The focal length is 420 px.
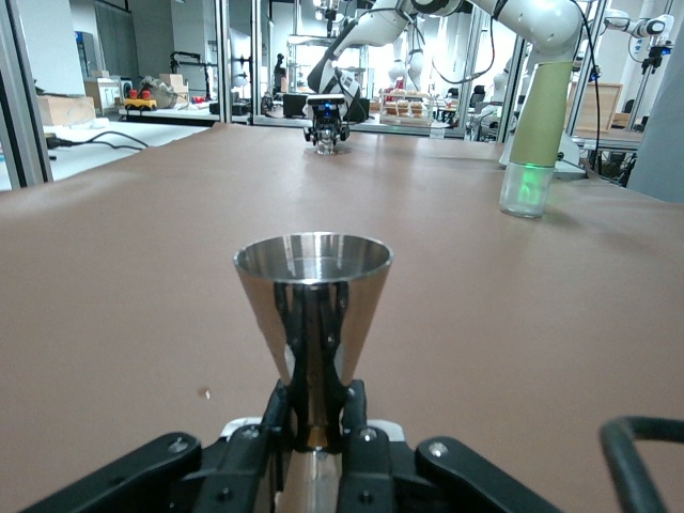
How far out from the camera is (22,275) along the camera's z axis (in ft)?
1.235

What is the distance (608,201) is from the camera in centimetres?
82.8

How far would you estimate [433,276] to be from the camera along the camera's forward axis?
17.14 inches

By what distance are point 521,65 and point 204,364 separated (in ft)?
5.865

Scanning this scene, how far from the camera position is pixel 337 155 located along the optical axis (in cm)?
115.2

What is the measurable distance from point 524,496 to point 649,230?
0.713 meters

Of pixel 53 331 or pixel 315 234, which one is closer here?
pixel 315 234

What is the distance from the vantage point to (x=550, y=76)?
1.994 feet

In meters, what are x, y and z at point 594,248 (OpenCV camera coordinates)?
(0.336, -0.017, 0.553)

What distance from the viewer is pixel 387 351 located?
30.5 cm

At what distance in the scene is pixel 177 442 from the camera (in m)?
0.111

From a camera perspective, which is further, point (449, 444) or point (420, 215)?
point (420, 215)

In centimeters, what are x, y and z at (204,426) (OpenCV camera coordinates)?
(-7.7, 9.1, 22.7)

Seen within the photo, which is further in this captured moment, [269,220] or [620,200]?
[620,200]

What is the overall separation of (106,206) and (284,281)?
0.585 meters

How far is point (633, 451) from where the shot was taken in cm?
22.9

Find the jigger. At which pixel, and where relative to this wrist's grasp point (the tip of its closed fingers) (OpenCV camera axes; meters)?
[313, 321], offset (0.002, -0.047, -0.057)

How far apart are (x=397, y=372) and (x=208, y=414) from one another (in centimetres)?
12.3
